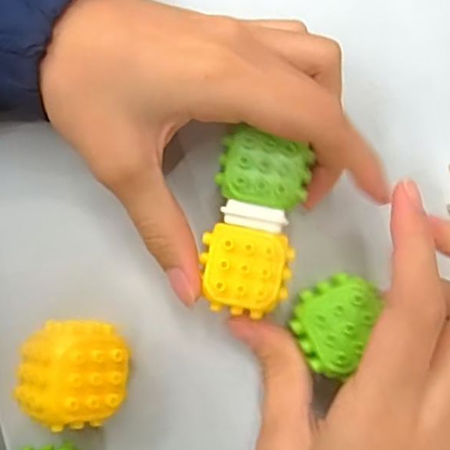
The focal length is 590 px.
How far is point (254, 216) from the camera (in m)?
0.233
